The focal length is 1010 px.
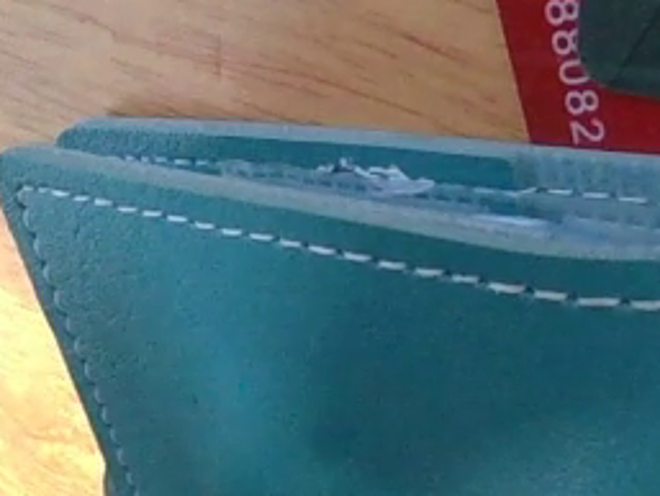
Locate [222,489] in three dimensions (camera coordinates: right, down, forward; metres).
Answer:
(-0.011, 0.025, 0.101)

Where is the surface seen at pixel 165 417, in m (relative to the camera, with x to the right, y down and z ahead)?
(-0.017, 0.017, 0.102)

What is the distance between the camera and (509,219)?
76 millimetres

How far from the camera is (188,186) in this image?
0.275ft

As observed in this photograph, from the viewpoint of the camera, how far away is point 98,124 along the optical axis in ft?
0.356

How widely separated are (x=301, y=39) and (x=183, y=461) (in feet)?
0.144

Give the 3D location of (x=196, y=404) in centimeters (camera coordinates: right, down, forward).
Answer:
(-1.3, 1.5, 9.7)

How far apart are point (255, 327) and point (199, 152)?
0.022 metres

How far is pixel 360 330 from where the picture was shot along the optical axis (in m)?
0.077

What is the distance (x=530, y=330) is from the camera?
67 millimetres

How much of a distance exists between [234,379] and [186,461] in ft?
0.057

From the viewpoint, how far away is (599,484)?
0.069m

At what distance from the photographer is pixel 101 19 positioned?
10.8 centimetres

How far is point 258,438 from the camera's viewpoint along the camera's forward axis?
3.66 inches

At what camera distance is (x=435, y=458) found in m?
0.079

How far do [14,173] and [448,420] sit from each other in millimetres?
49
